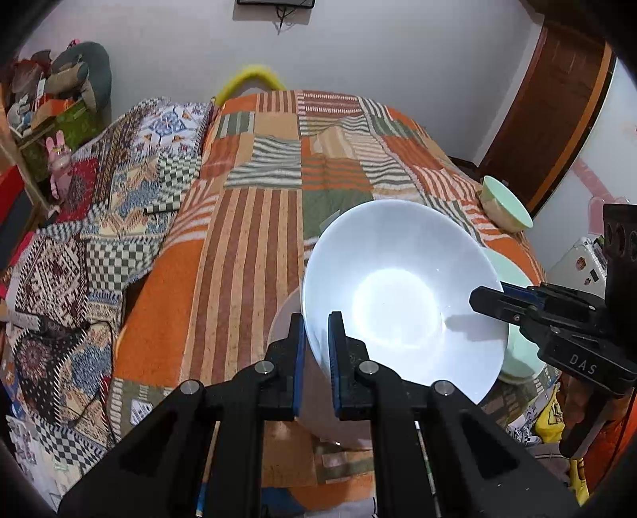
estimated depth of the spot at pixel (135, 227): 37.5 cm
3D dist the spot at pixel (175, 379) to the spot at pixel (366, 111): 78.9 cm
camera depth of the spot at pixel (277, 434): 16.0 cm
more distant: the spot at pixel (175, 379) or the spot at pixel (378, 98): the spot at pixel (378, 98)
